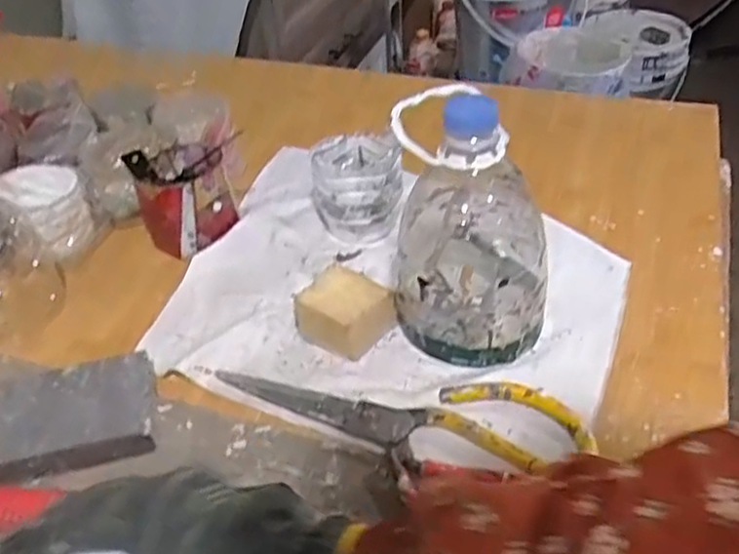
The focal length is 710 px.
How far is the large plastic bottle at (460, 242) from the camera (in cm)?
46.0
